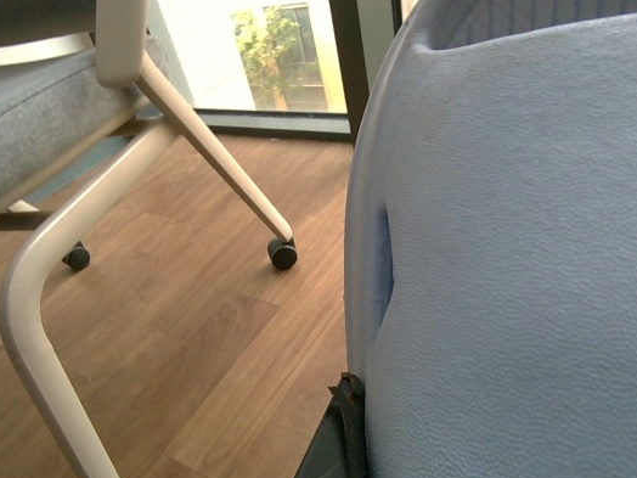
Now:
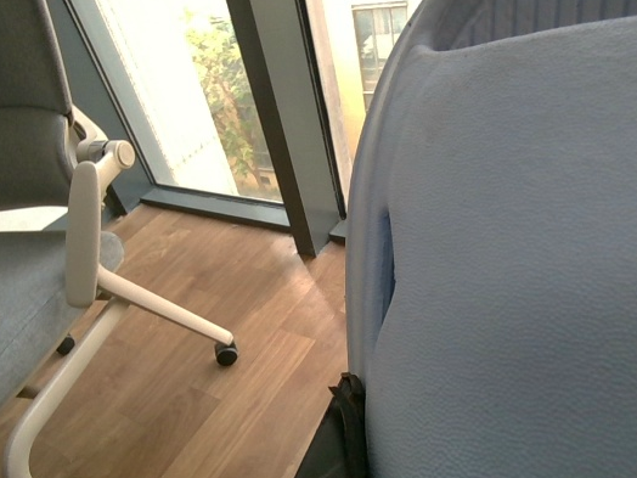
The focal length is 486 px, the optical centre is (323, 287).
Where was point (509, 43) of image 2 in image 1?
on the gripper
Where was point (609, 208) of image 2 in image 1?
moved
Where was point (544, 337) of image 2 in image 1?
moved
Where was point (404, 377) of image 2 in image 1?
on the gripper
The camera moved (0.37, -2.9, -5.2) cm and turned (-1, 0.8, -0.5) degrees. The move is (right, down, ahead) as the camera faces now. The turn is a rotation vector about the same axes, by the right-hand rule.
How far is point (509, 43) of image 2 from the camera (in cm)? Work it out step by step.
In image 1: it moves with the camera, so can't triangulate
Estimated depth: about 8.2 cm
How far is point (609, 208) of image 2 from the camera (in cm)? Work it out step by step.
In image 1: it moved, so can't triangulate
Estimated depth: about 6.5 cm
